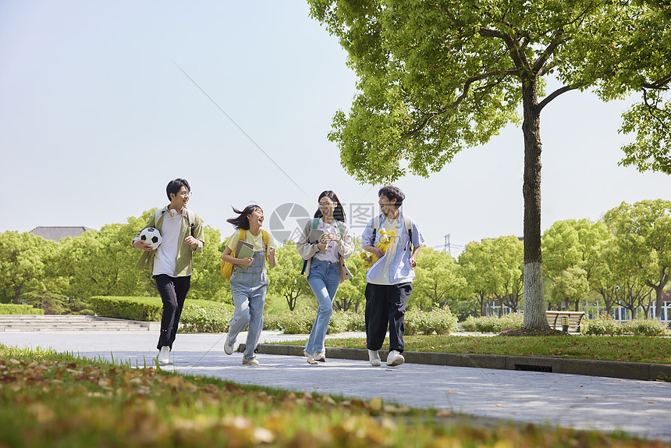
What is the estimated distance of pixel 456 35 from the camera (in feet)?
40.7

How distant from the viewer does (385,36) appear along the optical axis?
42.8 feet

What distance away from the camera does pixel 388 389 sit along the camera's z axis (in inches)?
197

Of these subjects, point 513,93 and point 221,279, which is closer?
point 513,93

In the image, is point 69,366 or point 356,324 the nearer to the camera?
point 69,366

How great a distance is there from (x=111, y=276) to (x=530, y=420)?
40.7 meters

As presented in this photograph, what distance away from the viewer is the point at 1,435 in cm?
197

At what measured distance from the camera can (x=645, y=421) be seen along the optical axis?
140 inches

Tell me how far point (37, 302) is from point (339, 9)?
130 ft

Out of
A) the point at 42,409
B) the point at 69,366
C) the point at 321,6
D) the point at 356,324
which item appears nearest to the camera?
the point at 42,409

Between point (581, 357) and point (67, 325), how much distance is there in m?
22.7

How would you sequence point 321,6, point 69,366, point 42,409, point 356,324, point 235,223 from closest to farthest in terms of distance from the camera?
point 42,409 → point 69,366 → point 235,223 → point 321,6 → point 356,324

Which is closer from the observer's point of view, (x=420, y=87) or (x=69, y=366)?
(x=69, y=366)

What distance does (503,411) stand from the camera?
12.7 feet

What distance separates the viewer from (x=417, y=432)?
92.3 inches

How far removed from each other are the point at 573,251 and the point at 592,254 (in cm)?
144

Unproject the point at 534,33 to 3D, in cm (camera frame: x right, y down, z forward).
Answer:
(446, -428, 1248)

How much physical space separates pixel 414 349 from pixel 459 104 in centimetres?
815

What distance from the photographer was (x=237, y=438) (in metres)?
1.97

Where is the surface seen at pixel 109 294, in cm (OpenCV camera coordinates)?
(-1625, 508, 4000)

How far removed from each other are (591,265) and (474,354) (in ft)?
130

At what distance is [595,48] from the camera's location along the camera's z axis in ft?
39.2

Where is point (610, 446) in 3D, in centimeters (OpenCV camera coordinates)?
(114, 92, 230)
